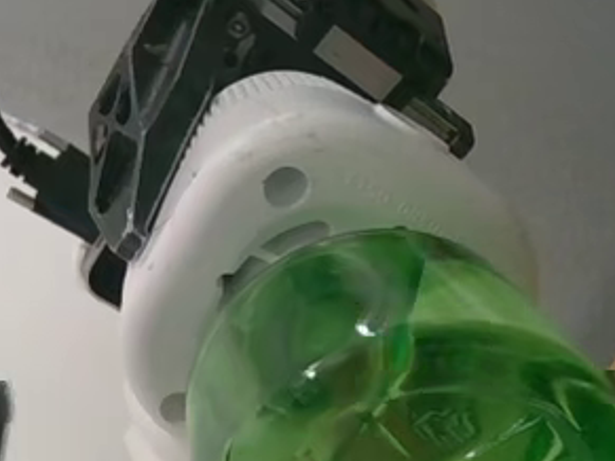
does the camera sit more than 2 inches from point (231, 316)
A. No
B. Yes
B.
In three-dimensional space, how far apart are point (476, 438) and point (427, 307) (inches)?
0.6 inches.
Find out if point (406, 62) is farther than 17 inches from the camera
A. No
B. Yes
A.
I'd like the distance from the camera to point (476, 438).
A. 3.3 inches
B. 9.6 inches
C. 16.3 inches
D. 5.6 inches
A.
